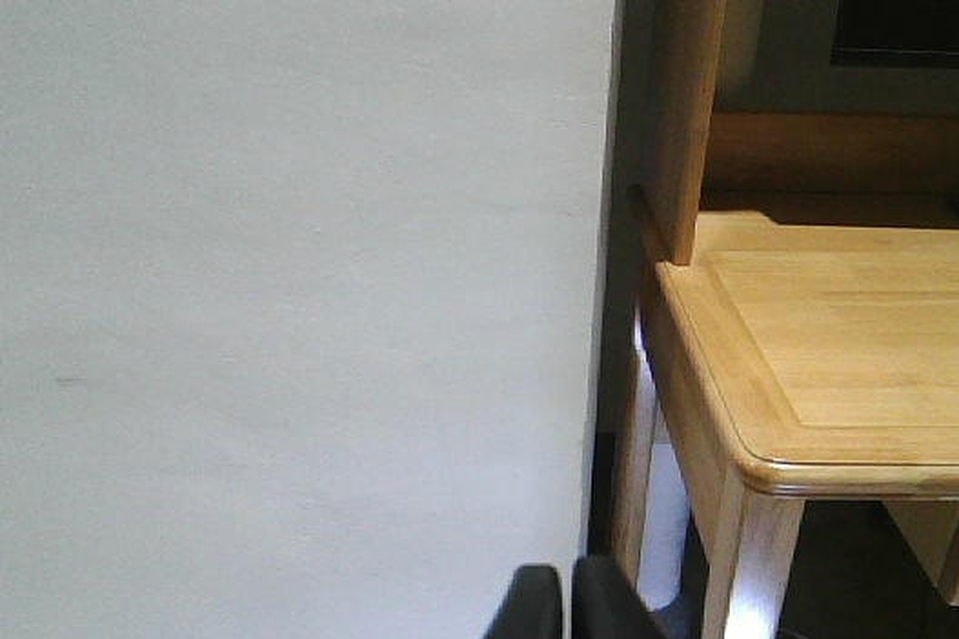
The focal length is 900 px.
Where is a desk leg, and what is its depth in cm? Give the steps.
Pixel: (757, 527)
Opposite edges: (706, 593), (779, 609)
Size in the image = √((779 − 706)² + (609 − 593)²) = 75 px
Actual size ≈ 4.9 cm
Distance from the camera = focal length × actual size / size in the image = 900 × 4.9 / 75 = 58.8 cm
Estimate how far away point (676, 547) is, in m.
1.27
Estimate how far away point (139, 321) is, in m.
0.74
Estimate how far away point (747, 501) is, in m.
0.54
